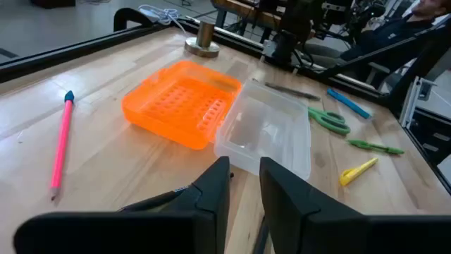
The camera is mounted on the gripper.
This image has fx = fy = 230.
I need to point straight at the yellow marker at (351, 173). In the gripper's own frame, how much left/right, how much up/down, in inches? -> right: 7.4 inches; down: 5.3 inches
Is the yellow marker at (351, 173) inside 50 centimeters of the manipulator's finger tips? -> yes
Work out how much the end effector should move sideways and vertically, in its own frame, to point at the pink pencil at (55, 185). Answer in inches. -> left: 6.9 inches; down: 2.8 inches
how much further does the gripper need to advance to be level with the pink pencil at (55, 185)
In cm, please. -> around 8.8 centimeters
